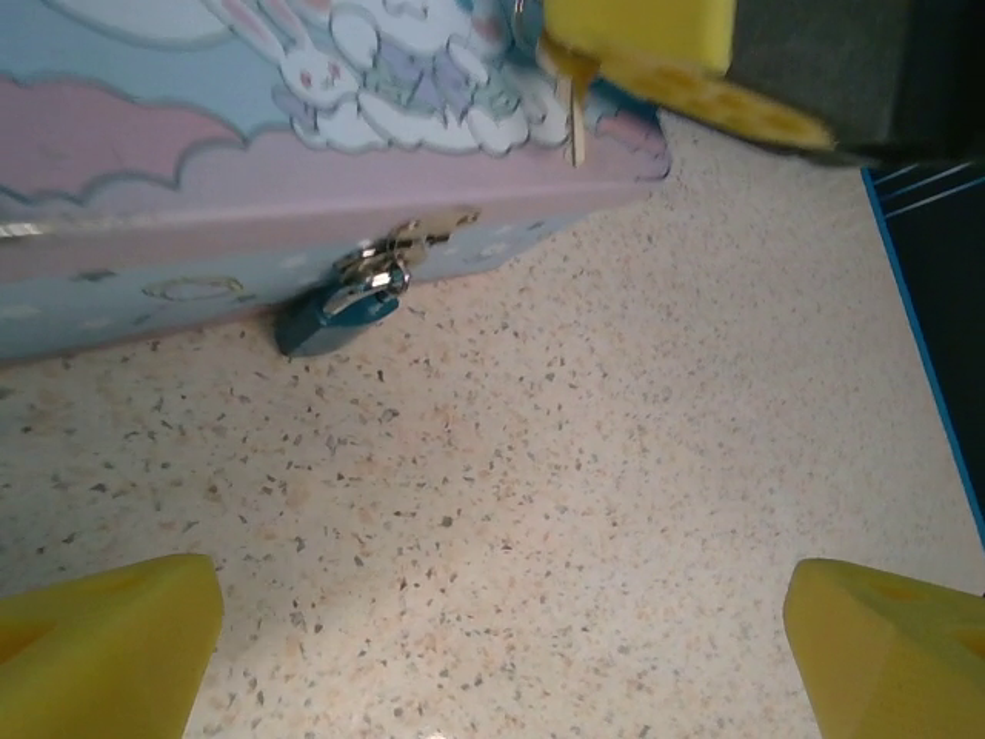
### What side-to-side motion aligns the claw with the tin at <185, 185>?
(A) 4 centimeters left
(B) 4 centimeters right
A

### Robot: what's my move to the padlock at <342, 308> in my own frame, on all axes?
(A) 4 centimeters right, 2 centimeters up and 7 centimeters forward
(B) 4 centimeters right, 2 centimeters down and 7 centimeters forward
(C) 4 centimeters left, 2 centimeters up and 7 centimeters forward
(D) 4 centimeters left, 2 centimeters down and 7 centimeters forward
C

### My camera shows the tin at <185, 185>; should I move up or down in this frame to point straight at it?
(A) down
(B) up
B

